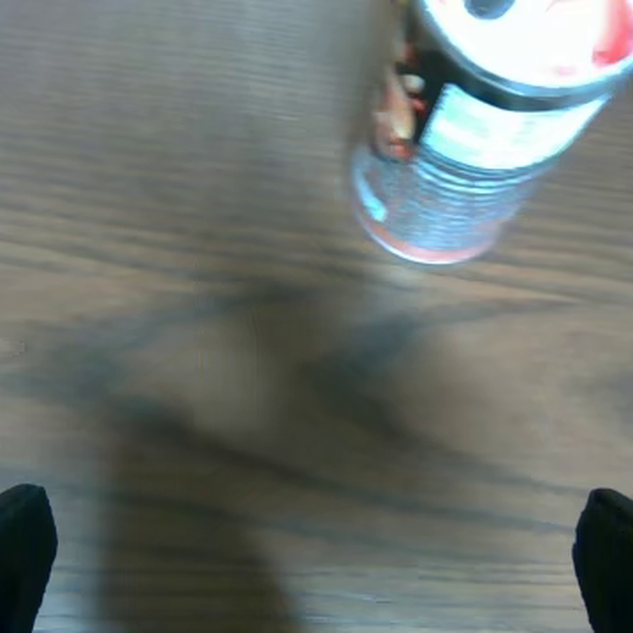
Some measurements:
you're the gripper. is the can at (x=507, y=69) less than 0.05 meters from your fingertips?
no
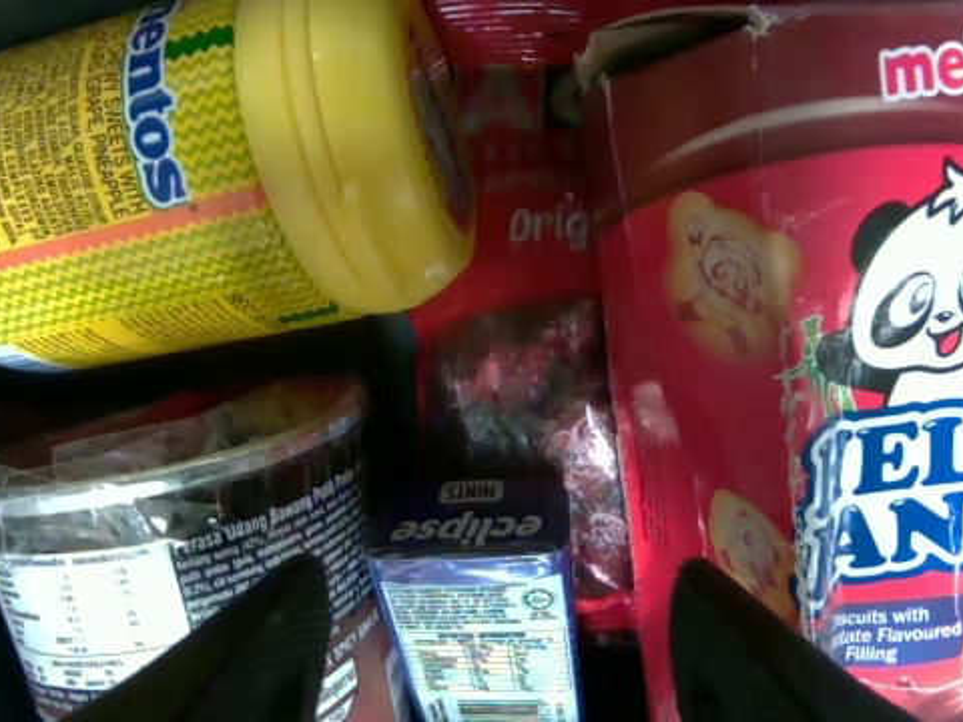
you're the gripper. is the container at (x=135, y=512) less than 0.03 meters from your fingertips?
no
